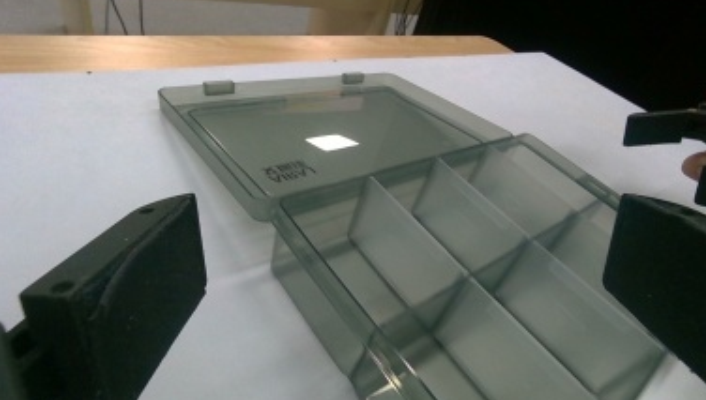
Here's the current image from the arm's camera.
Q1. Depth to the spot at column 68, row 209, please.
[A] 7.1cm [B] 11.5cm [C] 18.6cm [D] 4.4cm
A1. C

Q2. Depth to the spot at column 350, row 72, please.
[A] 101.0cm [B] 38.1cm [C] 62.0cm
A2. B

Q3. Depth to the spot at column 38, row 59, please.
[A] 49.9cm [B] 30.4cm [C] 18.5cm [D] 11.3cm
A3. B

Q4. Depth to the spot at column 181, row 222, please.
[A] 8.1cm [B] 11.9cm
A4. A

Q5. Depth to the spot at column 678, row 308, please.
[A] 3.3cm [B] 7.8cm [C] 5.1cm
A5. B

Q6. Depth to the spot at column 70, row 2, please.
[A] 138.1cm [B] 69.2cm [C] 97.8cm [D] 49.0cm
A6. A

